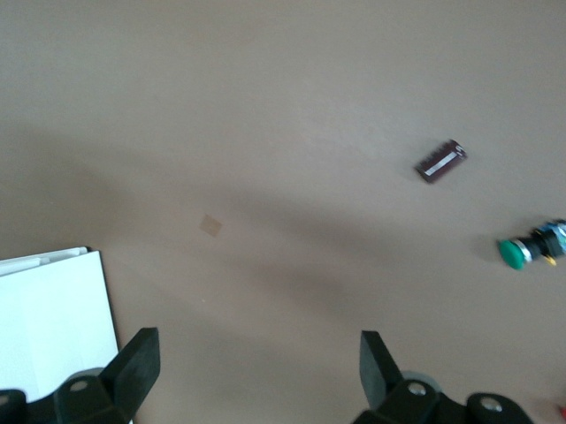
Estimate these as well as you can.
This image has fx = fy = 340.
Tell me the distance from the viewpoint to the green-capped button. 0.397 meters
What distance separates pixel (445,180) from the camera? 0.431 meters
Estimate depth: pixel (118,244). 0.533 meters
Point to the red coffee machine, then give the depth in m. not visible
